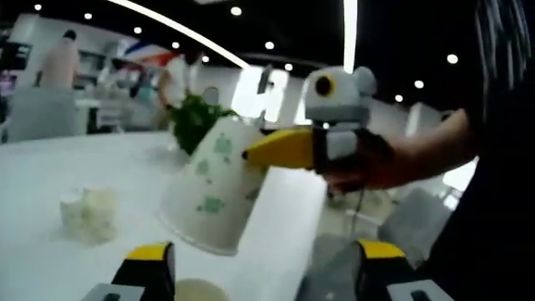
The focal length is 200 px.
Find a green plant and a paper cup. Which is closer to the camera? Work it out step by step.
Green plant: at (194, 118), depth ≈ 73.2 cm
Paper cup: at (206, 203), depth ≈ 11.1 cm
Depths: 11.1 < 73.2
Closer: paper cup
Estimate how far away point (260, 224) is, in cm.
53.5
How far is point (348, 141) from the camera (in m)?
0.16
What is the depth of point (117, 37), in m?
3.25
